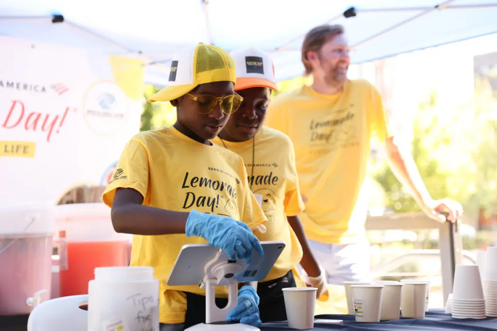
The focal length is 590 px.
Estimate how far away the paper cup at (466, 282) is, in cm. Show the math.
Opposite edges: (468, 264), (468, 299)
Real size ≈ 10.3 cm
Size in pixels = 299 - 264 = 35 px
Distance = focal length · real size / size in pixels = 590 · 10.3 / 35 = 173.6 cm
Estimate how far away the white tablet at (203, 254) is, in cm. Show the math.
Opposite edges: (173, 265), (276, 260)
Real size ≈ 22.9 cm
Size in pixels = √((276 - 173)² + (265 - 260)²) = 103 px
Distance = focal length · real size / size in pixels = 590 · 22.9 / 103 = 131.2 cm
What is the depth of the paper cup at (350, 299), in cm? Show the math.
Opposite edges: (354, 281), (354, 315)
Real size ≈ 10.3 cm
Size in pixels = 315 - 281 = 34 px
Distance = focal length · real size / size in pixels = 590 · 10.3 / 34 = 178.7 cm
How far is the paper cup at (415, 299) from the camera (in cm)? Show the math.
Opposite edges: (415, 281), (415, 318)
Real size ≈ 11.2 cm
Size in pixels = 318 - 281 = 37 px
Distance = focal length · real size / size in pixels = 590 · 11.2 / 37 = 178.6 cm
